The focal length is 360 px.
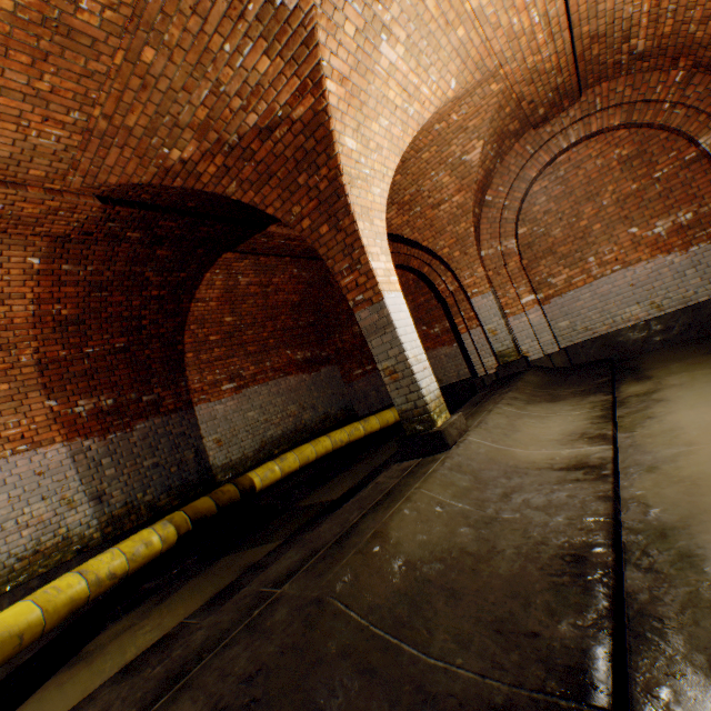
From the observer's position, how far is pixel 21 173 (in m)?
3.74

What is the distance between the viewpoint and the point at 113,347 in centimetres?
618

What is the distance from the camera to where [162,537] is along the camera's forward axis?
4.87m

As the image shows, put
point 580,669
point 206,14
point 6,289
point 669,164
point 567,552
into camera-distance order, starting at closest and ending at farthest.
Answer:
point 580,669 < point 567,552 < point 206,14 < point 6,289 < point 669,164

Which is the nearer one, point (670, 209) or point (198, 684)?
point (198, 684)

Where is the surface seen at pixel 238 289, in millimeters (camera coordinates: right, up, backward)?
(-2596, 1464, -7875)

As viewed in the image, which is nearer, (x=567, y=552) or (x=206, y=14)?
(x=567, y=552)

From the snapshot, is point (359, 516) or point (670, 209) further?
point (670, 209)

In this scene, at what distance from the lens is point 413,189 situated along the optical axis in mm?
7016

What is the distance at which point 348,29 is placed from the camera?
3219mm

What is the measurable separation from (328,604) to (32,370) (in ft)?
19.3

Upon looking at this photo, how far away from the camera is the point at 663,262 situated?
21.3 feet

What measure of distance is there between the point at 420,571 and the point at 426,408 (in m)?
2.02

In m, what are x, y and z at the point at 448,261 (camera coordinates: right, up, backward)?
(2.08, 2.10, -7.96)

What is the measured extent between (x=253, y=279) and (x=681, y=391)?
7553 millimetres

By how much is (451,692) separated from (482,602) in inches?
20.0

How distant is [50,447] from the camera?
531 cm

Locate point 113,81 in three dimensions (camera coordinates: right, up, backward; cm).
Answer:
(-218, 247, -321)

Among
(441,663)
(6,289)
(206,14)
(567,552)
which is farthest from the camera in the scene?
(6,289)

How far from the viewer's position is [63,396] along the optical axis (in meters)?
5.59

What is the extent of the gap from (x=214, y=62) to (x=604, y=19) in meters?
5.14

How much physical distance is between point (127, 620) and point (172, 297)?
502 centimetres

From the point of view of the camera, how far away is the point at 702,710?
4.06ft
